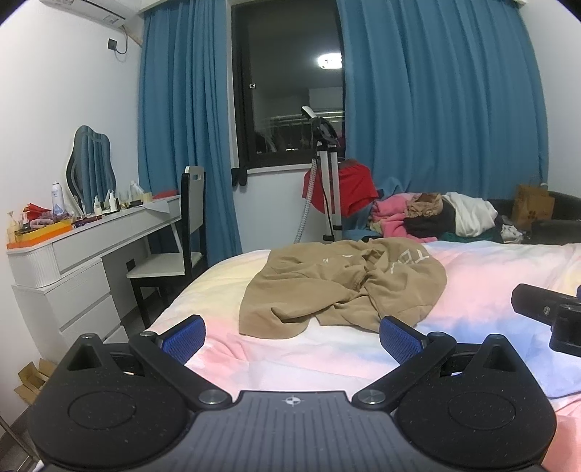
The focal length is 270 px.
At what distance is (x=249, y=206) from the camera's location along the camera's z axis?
1855 millimetres

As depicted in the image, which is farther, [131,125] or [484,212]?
[131,125]

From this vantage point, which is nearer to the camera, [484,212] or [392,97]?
[484,212]

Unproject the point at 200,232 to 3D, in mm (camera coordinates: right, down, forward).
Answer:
(-568, -122, 1623)

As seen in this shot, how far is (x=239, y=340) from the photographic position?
40.5 centimetres

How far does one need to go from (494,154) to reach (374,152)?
88.7 centimetres

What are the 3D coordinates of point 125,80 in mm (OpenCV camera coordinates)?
(-1158, -1193, 1321)

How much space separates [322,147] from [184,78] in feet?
3.82

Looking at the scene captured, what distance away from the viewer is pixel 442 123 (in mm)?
1371

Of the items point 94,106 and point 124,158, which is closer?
point 94,106

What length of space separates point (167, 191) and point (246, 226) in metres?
0.64

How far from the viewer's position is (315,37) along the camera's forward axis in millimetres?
1439

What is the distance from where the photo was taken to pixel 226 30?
1.34 meters

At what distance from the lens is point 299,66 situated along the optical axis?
1545mm

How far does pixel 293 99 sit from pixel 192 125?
2.341ft

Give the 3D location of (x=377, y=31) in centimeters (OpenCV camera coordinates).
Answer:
(55.2, -141.4, 121.9)

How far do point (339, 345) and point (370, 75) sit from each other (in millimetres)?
1615

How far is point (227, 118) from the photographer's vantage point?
1.57 m

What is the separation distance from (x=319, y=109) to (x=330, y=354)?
1678 millimetres

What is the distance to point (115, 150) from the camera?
4.673ft

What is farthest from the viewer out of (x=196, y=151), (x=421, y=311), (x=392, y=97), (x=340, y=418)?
(x=196, y=151)

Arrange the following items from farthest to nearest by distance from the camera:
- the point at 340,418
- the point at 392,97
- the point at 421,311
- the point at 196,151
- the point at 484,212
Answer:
the point at 196,151 → the point at 392,97 → the point at 484,212 → the point at 421,311 → the point at 340,418

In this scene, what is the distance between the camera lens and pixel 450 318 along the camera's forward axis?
0.41 metres
